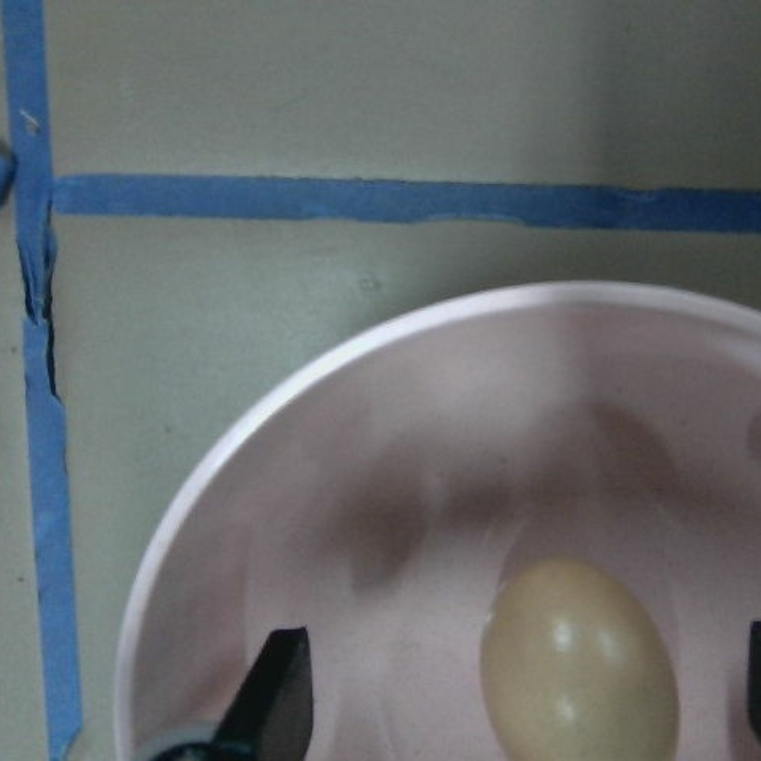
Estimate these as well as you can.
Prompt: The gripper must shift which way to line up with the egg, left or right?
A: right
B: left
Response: A

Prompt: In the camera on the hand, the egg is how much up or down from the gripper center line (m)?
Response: down: 0.004 m

